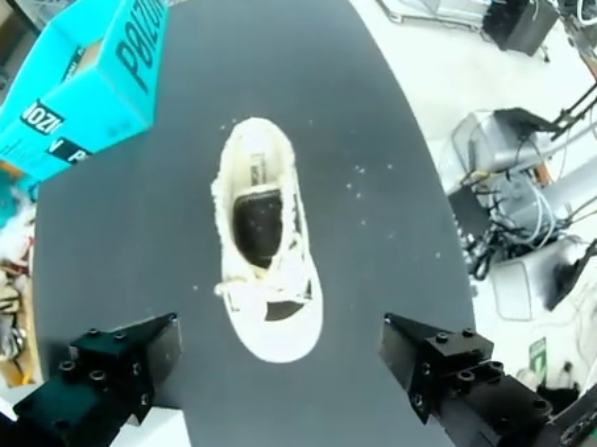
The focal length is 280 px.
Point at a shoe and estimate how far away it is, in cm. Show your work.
Location: (269, 288)
Edges: (223, 249), (307, 233)
Apparent size = √((307 - 223)² + (249 - 233)²) = 86 px
Real size ≈ 7.4 cm
Distance = focal length × real size / apparent size = 280 × 7.4 / 86 = 24.1 cm
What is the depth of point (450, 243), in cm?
29.2
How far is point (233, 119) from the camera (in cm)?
36.9
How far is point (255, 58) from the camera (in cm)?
39.9
